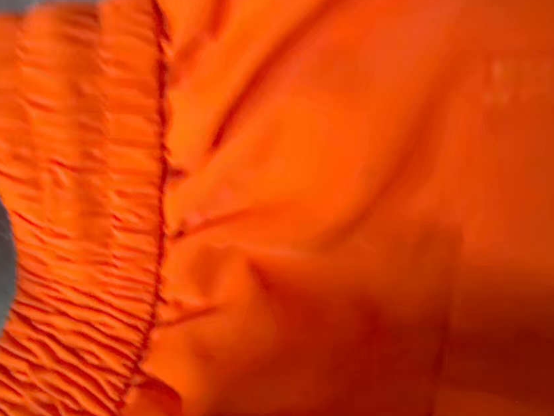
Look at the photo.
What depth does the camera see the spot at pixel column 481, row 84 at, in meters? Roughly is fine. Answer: 0.11
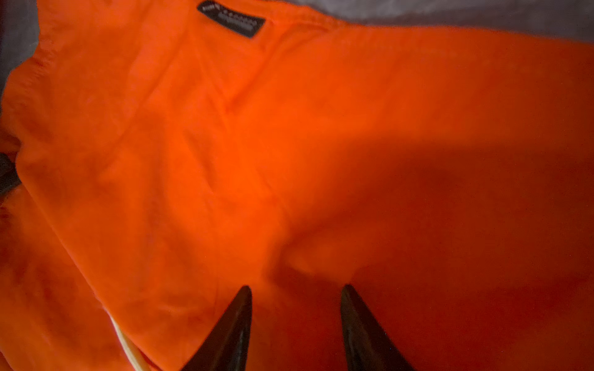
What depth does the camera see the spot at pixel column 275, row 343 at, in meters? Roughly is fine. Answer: 0.10
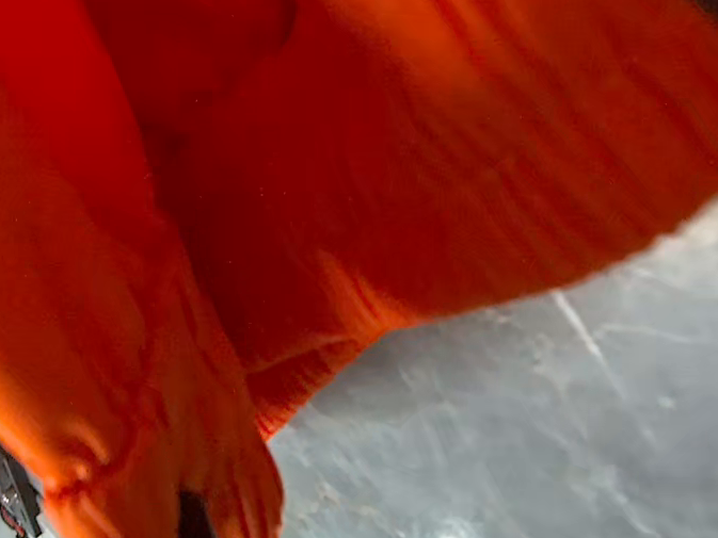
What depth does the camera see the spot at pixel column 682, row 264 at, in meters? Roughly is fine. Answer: 0.11
